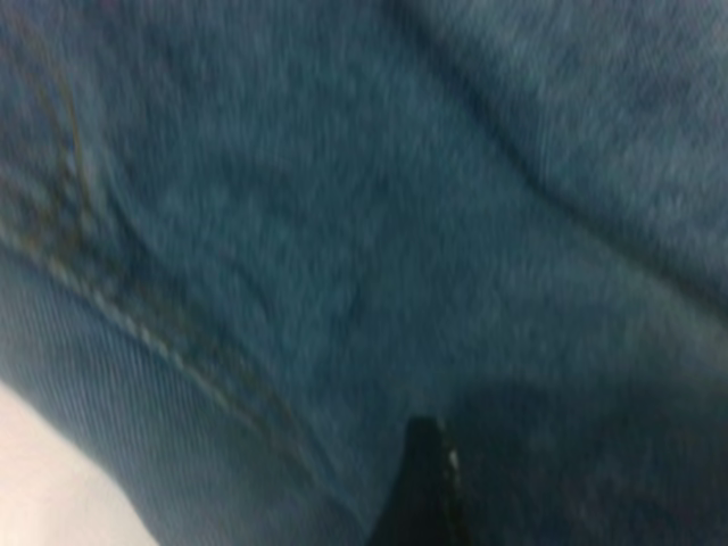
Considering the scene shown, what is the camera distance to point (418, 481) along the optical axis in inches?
3.91

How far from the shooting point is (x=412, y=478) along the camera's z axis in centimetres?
10.1

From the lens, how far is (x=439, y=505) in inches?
3.68
